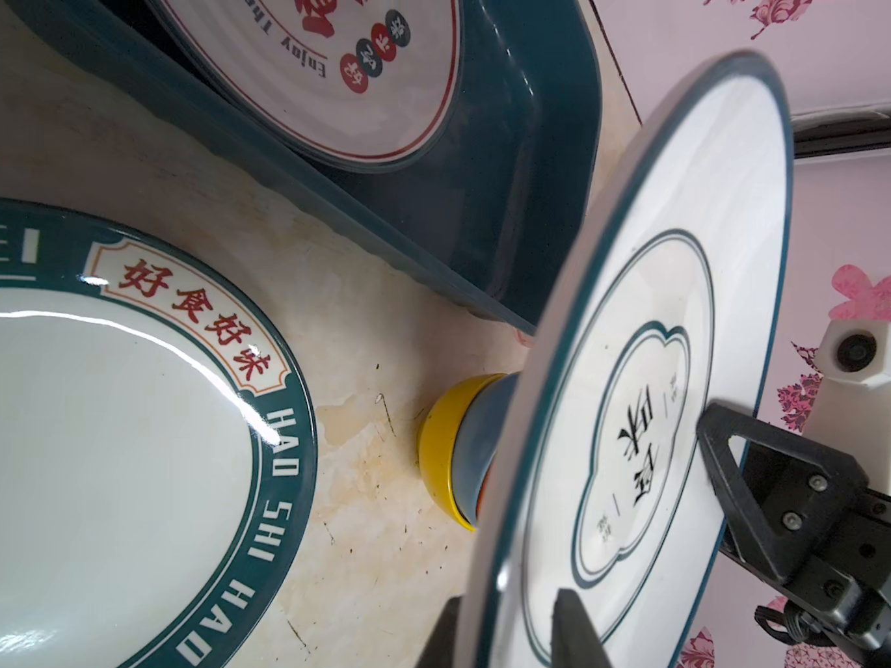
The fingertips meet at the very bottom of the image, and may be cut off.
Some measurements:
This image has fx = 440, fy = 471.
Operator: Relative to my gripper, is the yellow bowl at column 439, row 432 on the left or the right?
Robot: left
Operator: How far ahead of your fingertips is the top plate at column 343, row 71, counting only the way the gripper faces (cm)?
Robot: 22.4 cm
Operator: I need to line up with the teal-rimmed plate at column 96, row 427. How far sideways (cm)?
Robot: left by 16.2 cm
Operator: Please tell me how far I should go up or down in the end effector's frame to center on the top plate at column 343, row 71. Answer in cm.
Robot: up by 11.9 cm
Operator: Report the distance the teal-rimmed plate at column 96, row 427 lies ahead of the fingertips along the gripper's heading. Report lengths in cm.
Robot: 8.6 cm
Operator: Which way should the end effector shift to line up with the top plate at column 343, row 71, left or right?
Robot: left
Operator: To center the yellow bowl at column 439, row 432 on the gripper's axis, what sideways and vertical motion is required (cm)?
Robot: left by 4.3 cm; down by 8.2 cm
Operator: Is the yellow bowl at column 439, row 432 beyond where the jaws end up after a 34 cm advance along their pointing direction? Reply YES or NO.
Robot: NO
